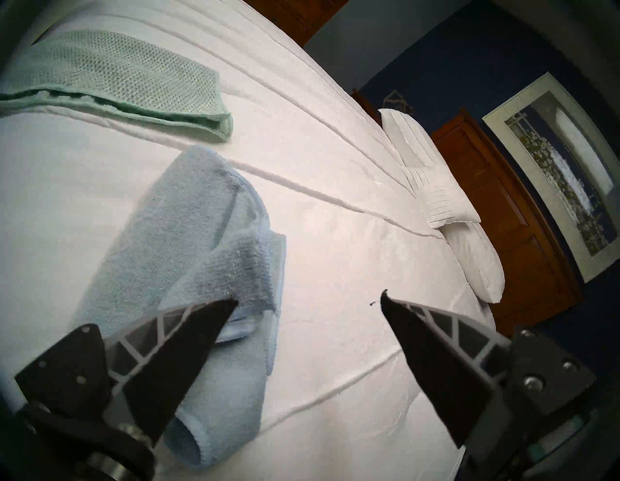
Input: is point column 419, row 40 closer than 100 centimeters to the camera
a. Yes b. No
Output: b. No
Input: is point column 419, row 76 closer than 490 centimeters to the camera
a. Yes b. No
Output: a. Yes
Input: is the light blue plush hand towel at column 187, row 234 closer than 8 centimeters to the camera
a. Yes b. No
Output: b. No
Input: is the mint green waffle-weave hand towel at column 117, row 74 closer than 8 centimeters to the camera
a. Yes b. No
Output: b. No
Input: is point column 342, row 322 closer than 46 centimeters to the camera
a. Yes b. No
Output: a. Yes
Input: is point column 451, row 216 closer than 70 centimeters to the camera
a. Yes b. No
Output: b. No
